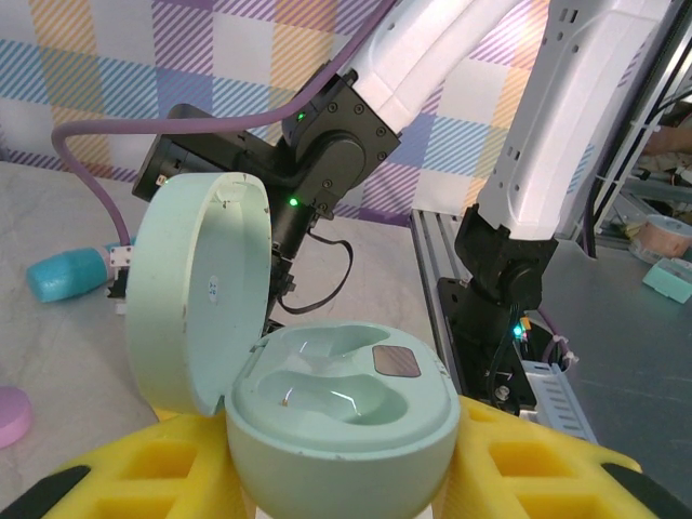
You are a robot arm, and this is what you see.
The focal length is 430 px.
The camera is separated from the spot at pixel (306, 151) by 276 mm.
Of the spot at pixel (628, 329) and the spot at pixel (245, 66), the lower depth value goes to the spot at pixel (628, 329).
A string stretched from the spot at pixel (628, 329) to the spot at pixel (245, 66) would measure 650 mm.
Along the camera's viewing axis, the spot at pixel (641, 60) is 604 mm out.
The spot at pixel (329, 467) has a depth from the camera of 54 mm.
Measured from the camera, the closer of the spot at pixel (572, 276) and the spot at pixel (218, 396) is the spot at pixel (218, 396).
